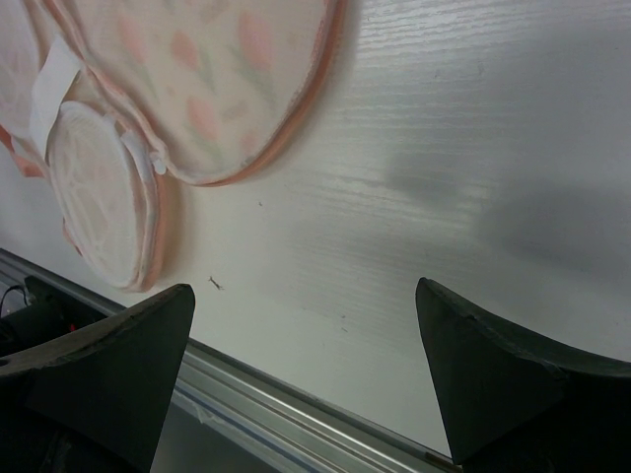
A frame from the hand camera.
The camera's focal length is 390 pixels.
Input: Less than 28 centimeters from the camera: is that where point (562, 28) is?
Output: yes
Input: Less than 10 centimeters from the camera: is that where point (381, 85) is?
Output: no
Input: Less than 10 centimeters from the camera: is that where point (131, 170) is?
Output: no
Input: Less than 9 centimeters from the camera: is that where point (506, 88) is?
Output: no
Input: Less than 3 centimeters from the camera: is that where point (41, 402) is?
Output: no
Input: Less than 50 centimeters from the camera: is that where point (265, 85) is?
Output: yes
